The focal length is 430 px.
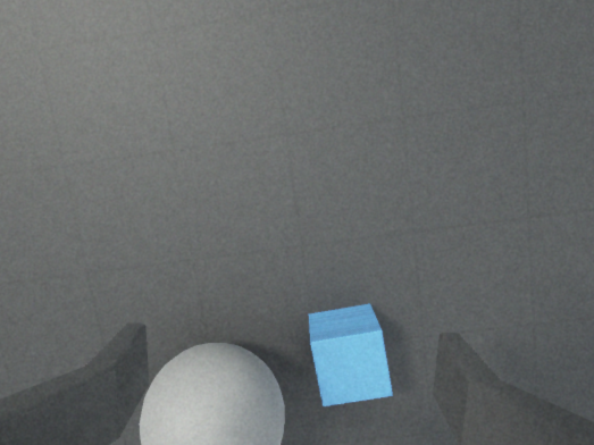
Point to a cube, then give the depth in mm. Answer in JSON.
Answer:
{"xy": [349, 355], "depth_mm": 198}

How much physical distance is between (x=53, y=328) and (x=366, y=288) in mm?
170

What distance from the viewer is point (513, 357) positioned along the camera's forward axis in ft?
0.766

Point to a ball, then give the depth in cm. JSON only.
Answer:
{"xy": [212, 417], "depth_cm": 17.3}

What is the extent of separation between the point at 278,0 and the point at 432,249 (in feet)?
0.471

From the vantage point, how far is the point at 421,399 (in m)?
0.239

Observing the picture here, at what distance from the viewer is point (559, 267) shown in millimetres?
224

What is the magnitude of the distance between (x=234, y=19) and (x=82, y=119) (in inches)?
3.56

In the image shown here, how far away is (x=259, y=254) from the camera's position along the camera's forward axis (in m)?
0.223

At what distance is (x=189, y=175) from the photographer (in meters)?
0.214

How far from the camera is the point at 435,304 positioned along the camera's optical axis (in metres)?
0.228

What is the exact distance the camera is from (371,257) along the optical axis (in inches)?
8.77

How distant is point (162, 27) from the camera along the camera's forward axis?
7.89 inches

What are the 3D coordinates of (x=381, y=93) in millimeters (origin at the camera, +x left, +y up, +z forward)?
(-41, 63, 207)

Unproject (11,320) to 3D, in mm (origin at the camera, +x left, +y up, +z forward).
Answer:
(156, -54, 230)

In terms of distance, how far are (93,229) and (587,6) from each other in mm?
263
